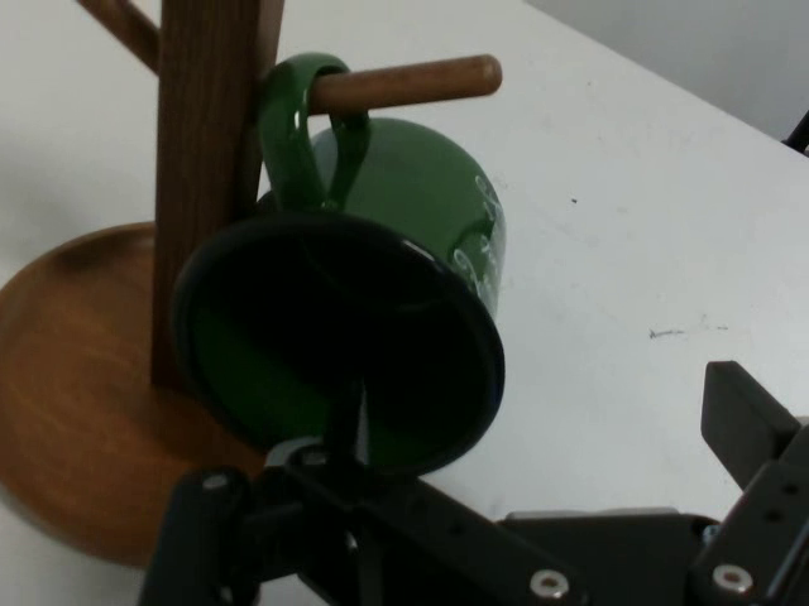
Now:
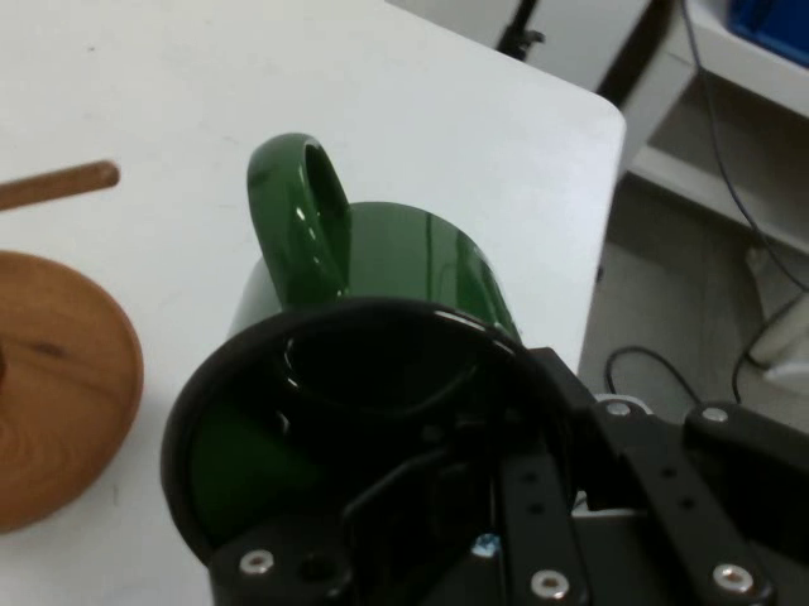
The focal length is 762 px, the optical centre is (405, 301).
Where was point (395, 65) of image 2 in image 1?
[679, 138]
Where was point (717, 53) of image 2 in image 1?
out of view
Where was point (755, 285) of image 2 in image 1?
out of view
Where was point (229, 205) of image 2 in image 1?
hidden
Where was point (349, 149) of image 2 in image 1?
[626, 210]
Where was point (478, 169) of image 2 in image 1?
[779, 262]
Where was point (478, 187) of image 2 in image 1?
[780, 281]
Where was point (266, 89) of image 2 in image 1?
[537, 134]
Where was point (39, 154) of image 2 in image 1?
hidden
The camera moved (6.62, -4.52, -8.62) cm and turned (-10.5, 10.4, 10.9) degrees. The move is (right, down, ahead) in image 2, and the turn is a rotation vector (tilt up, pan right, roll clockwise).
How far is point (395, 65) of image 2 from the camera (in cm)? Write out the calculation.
In image 1: (679, 138)
Lens distortion: small
Corrected for the turn = (679, 138) rotated by (10.5, -10.4, -10.9) degrees = (494, -42)
Disparity in y = -42 - 65 = -107 px
Pixels from centre = -42 - 301 = -343 px
Depth = (focal length * move down - pixels from centre * move ahead) / disparity = (762 * (-4.52) - (-343) * (-8.62)) / (-107) = (-3444.24 - 2956.66) / (-107) = -6400.9 / (-107) = 59.8 cm
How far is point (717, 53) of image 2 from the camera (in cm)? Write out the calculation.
In image 1: out of view, so can't triangulate
Depth ≈ 91.0 cm
